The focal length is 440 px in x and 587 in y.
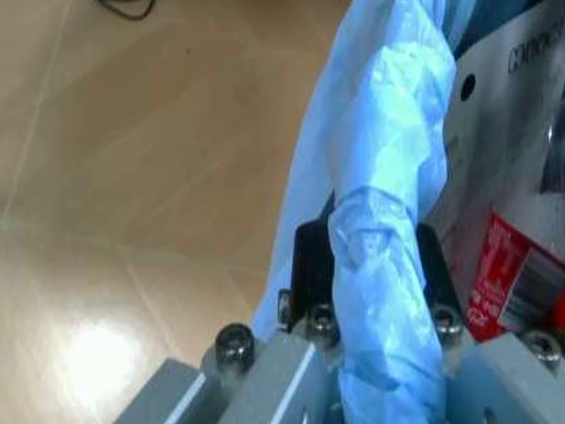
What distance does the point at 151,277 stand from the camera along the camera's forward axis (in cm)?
86.9

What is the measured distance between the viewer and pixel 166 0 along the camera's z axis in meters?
1.04

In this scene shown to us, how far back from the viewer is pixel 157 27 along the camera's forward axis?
1.02 m

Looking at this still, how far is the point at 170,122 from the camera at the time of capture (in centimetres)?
96.2

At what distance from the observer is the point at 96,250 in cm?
87.1

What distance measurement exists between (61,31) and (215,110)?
349 millimetres

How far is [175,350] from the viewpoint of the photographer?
32.98 inches

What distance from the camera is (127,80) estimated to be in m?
0.98

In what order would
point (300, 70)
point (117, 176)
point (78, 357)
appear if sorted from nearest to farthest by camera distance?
point (78, 357)
point (117, 176)
point (300, 70)

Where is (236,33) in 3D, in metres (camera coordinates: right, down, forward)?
(-0.103, -0.313, 1.043)

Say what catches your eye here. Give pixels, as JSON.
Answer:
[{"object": "red-labelled bottle", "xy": [525, 277]}]

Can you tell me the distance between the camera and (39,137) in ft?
3.02

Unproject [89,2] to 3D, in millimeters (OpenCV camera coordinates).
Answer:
(-423, -349, 1017)

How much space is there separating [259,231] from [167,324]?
0.22m

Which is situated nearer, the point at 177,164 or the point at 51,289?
the point at 51,289

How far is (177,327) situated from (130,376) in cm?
10.1

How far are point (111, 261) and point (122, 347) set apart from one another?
0.413ft

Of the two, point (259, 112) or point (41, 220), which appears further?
point (259, 112)
